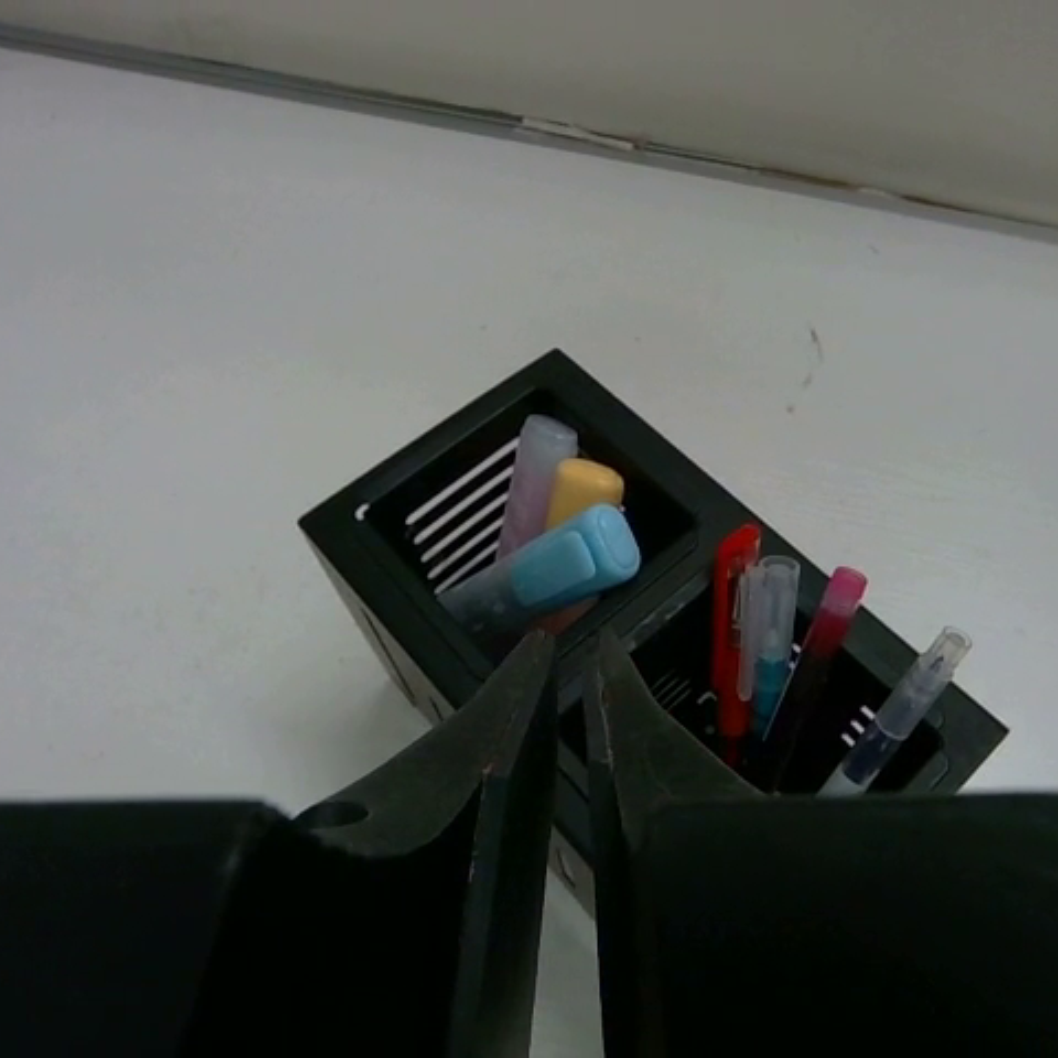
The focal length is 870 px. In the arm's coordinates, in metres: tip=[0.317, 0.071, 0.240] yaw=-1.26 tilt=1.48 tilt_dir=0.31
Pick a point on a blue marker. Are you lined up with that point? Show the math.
Blue marker: at (587, 556)
Going straight down, the gripper lands at: (604, 914)
Error right in the image ~ -0.002 m
Error up in the image ~ 0.067 m
Image right, in the arm's axes = (cos(yaw), sin(yaw)) = (cos(-1.26), sin(-1.26)) = (0.306, -0.952)
Image up, in the arm's axes = (-sin(yaw), cos(yaw)) = (0.952, 0.306)
Move = error right * image right + error up * image up = -0.002 * (0.306, -0.952) + 0.067 * (0.952, 0.306) = (0.063, 0.022) m
Goal = tip + move = (0.317, 0.071) + (0.063, 0.022) = (0.380, 0.093) m
Length of the move = sqrt(0.063**2 + 0.022**2) = 0.067 m
Lined up (within 0.02 m)? 0.067 >= 0.02, so no
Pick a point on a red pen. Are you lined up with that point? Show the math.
Red pen: at (739, 552)
Going straight down, the gripper lands at: (604, 914)
Error right in the image ~ 0.042 m
Error up in the image ~ 0.068 m
Image right, in the arm's axes = (cos(yaw), sin(yaw)) = (cos(-1.26), sin(-1.26)) = (0.306, -0.952)
Image up, in the arm's axes = (-sin(yaw), cos(yaw)) = (0.952, 0.306)
Move = error right * image right + error up * image up = 0.042 * (0.306, -0.952) + 0.068 * (0.952, 0.306) = (0.078, -0.019) m
Goal = tip + move = (0.317, 0.071) + (0.078, -0.019) = (0.395, 0.052) m
Length of the move = sqrt(0.078**2 + (-0.019)**2) = 0.080 m
Lined up (within 0.02 m)? 0.080 >= 0.02, so no
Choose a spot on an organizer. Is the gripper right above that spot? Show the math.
Organizer: at (406, 530)
Going straight down, the gripper lands at: (604, 914)
Error right in the image ~ -0.063 m
Error up in the image ~ 0.098 m
Image right, in the arm's axes = (cos(yaw), sin(yaw)) = (cos(-1.26), sin(-1.26)) = (0.306, -0.952)
Image up, in the arm's axes = (-sin(yaw), cos(yaw)) = (0.952, 0.306)
Move = error right * image right + error up * image up = -0.063 * (0.306, -0.952) + 0.098 * (0.952, 0.306) = (0.074, 0.090) m
Goal = tip + move = (0.317, 0.071) + (0.074, 0.090) = (0.391, 0.161) m
Length of the move = sqrt(0.074**2 + 0.090**2) = 0.117 m
Lined up (within 0.02 m)? 0.117 >= 0.02, so no
